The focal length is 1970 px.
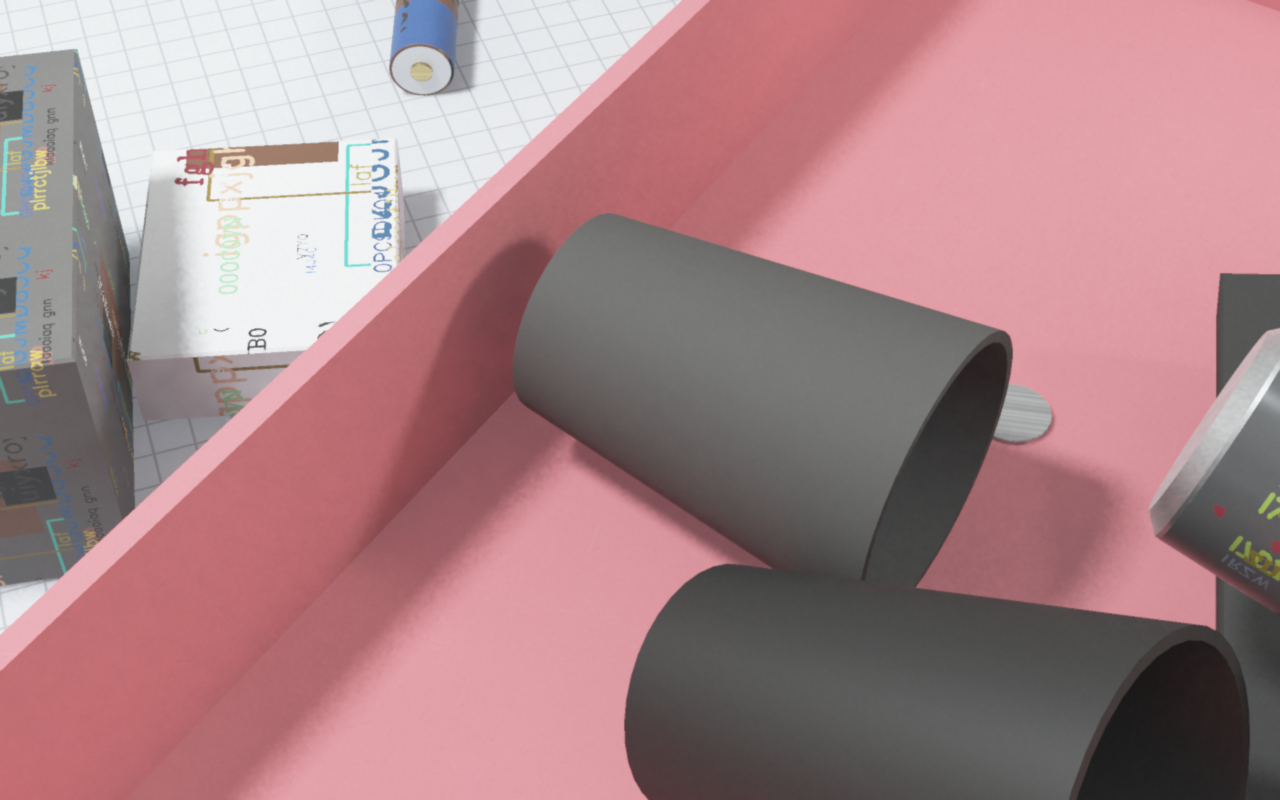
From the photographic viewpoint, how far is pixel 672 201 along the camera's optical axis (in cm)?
58.8

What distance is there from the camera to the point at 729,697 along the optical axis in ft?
1.331

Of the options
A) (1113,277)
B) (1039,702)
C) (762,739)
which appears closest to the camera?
(1039,702)

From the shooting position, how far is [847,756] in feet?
1.251

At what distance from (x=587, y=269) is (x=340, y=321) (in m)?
0.063

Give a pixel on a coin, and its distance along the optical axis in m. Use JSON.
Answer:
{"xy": [1023, 417], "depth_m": 0.540}

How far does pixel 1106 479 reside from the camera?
0.527 metres

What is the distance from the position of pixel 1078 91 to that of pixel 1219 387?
0.165m

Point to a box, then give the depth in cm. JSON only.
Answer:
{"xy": [254, 264], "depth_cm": 55.0}

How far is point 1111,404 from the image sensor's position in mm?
546

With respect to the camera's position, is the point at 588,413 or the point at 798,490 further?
the point at 588,413

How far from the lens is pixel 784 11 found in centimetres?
60.2

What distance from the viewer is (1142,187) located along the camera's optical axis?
0.609 m

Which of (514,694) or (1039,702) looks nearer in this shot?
(1039,702)

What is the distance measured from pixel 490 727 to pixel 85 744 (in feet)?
0.311

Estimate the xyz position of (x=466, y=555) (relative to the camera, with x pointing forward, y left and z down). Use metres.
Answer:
(0.509, 0.045, 0.040)

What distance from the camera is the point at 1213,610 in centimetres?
49.8

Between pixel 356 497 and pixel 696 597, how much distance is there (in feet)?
0.356

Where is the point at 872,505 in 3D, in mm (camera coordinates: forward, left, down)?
(441, -52, 24)
